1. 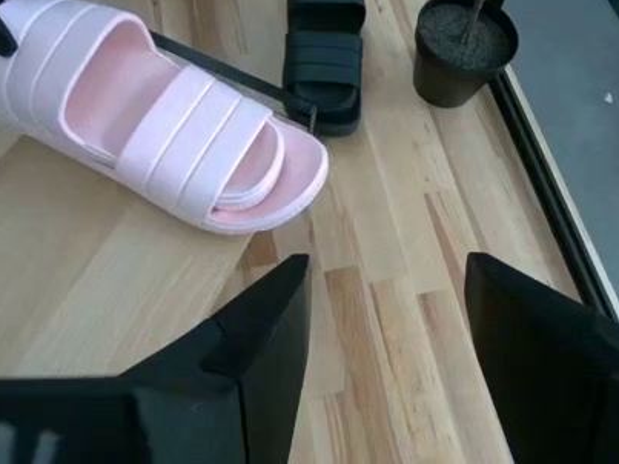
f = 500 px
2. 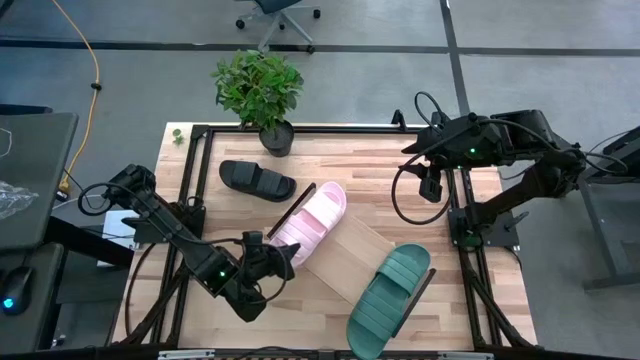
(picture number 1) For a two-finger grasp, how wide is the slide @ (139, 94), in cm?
9.7
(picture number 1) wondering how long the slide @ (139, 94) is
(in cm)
22.2
